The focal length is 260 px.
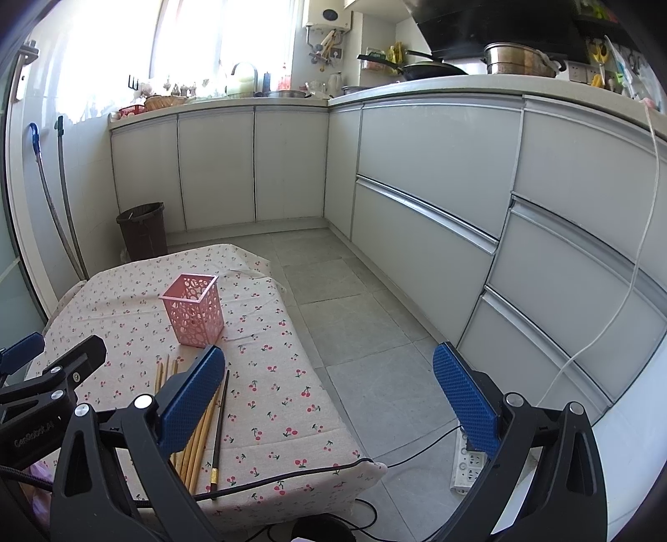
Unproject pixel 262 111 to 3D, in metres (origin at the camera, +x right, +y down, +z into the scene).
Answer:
(-0.333, -0.828, 1.071)

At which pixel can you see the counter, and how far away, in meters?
(438, 85), 0.482 meters

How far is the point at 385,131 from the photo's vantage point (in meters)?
0.781

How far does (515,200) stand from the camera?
40.4 cm

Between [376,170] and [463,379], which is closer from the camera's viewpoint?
[463,379]

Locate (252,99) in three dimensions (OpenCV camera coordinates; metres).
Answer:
(-0.377, -0.870, 1.015)

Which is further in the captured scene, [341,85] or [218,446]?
[341,85]

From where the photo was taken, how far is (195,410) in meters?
0.076

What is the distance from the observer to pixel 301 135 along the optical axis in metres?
1.208

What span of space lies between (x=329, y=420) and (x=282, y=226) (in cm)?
128.9

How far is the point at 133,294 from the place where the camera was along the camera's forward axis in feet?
1.514

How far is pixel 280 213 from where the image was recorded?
1410 mm

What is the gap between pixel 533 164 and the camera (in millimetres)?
338

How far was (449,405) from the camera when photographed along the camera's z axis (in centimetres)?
56.4

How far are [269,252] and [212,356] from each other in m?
1.213

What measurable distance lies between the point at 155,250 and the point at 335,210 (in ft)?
3.040

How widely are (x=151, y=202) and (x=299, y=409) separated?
51.64 inches

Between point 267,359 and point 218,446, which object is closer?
point 218,446
